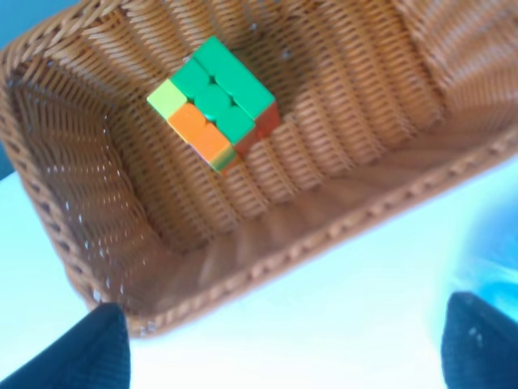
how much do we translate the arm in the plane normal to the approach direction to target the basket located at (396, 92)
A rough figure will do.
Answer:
right by 9 centimetres, then up by 1 centimetre
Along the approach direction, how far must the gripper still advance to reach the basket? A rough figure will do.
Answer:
25 centimetres
